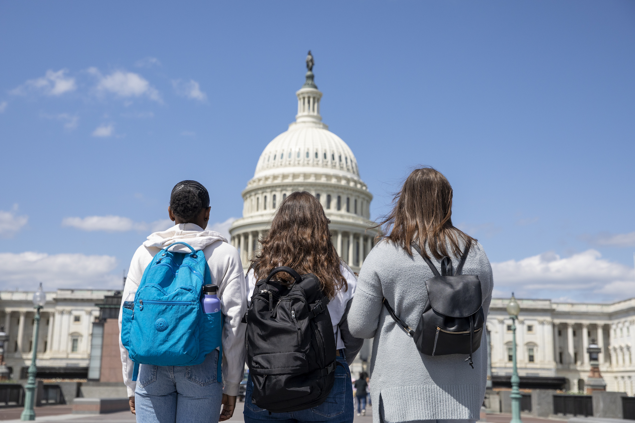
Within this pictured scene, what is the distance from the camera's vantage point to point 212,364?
15.0 feet

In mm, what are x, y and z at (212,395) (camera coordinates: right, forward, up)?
(-731, 4555, -1290)

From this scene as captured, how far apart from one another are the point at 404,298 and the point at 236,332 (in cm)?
124

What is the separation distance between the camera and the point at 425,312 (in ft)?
13.3

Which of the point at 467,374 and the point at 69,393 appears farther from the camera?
the point at 69,393

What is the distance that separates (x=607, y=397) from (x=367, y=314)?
22.4m

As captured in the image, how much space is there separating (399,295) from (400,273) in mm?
145

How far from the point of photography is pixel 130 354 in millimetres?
4430

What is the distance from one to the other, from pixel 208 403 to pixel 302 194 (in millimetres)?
1726

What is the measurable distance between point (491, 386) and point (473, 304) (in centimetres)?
4422

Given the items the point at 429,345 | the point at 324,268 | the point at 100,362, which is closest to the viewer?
the point at 429,345

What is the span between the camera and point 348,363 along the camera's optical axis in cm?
489

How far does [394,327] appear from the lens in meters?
4.38

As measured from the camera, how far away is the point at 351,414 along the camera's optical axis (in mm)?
4668

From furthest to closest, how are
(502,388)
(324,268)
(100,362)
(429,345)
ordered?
(502,388), (100,362), (324,268), (429,345)

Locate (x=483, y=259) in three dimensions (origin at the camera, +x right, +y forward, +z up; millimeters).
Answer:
(1118, 4395, -327)

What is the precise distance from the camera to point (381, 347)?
4398 millimetres

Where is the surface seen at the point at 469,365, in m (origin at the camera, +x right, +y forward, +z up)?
(1.00, 4.26, -1.01)

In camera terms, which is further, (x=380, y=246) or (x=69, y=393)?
(x=69, y=393)

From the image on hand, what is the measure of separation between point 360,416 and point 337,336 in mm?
20467

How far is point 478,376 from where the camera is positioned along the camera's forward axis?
429 centimetres

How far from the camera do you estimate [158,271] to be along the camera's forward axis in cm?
451

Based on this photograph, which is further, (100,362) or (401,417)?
(100,362)
